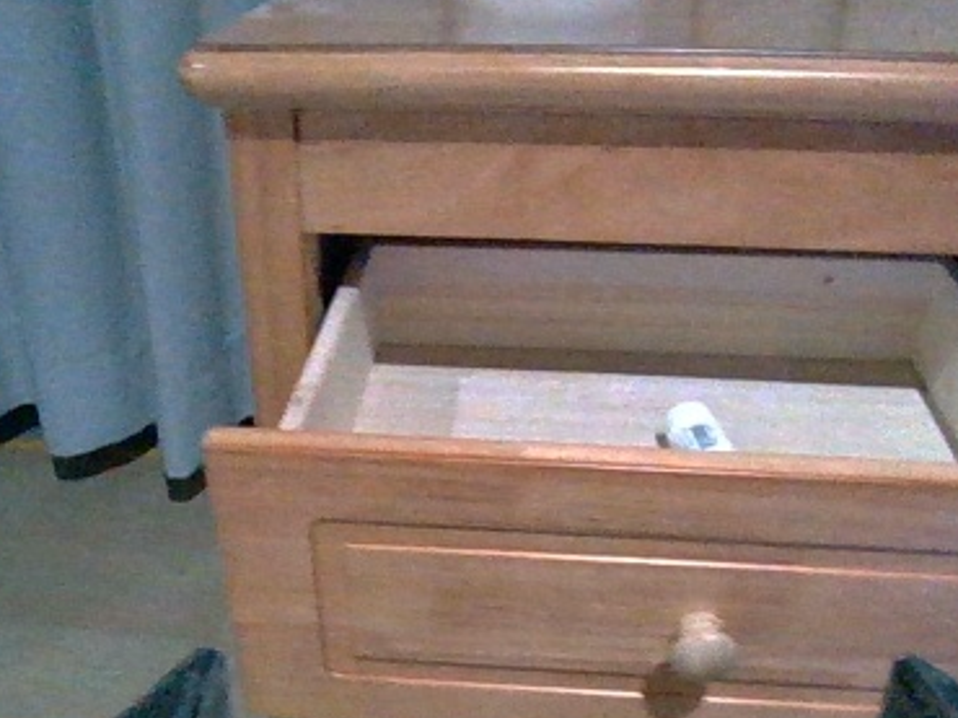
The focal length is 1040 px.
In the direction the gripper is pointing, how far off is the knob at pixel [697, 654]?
~23.5 centimeters
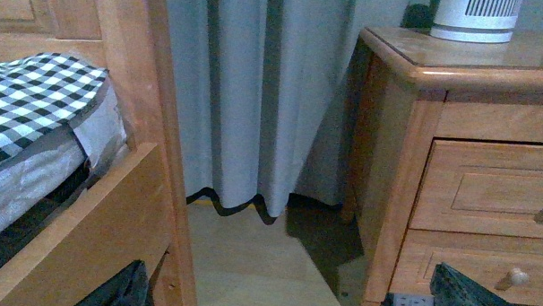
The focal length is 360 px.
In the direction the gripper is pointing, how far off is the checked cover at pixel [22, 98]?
~24.5 centimeters
